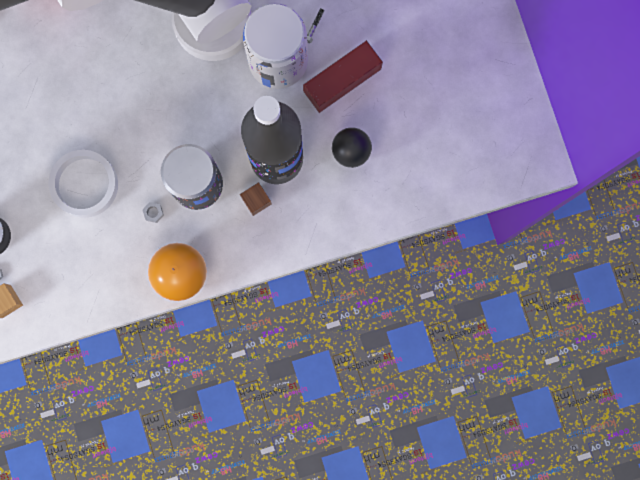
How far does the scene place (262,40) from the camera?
141.3 cm

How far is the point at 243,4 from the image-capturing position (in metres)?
1.41

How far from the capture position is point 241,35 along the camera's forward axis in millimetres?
1518

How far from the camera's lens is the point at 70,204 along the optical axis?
1.53 meters

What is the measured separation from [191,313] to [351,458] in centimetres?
44.4

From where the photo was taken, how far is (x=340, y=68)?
150.6cm

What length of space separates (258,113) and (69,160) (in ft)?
1.31

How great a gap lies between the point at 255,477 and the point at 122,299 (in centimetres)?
79.8

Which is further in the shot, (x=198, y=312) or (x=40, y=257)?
(x=198, y=312)

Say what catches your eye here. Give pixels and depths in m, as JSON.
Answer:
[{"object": "ball", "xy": [351, 147], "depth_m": 1.479}, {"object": "block", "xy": [342, 76], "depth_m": 1.504}]

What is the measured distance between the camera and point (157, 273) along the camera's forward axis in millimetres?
1446

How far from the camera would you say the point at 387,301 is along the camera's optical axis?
87.66 inches

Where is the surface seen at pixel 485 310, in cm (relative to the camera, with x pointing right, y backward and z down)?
(34.3, -222.5, 14.6)

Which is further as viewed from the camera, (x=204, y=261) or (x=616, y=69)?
(x=204, y=261)

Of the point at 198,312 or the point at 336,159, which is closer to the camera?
the point at 336,159

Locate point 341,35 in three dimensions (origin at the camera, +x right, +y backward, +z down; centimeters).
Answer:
(3.1, -155.5, -29.6)

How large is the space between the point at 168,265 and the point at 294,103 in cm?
30.2

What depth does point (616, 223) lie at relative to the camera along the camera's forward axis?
2.25 m
